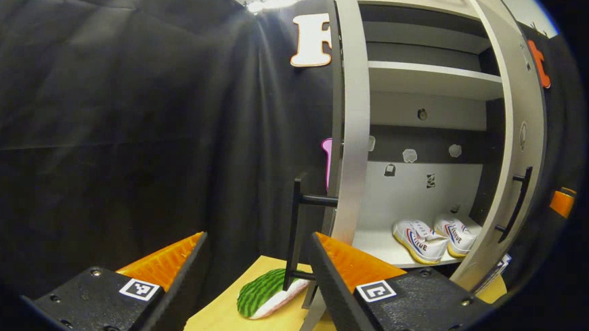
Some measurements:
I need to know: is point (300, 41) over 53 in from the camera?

no

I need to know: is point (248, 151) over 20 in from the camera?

yes

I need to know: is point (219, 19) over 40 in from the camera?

no

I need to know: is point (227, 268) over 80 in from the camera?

no

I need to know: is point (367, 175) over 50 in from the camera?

no

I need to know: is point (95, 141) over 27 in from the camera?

no

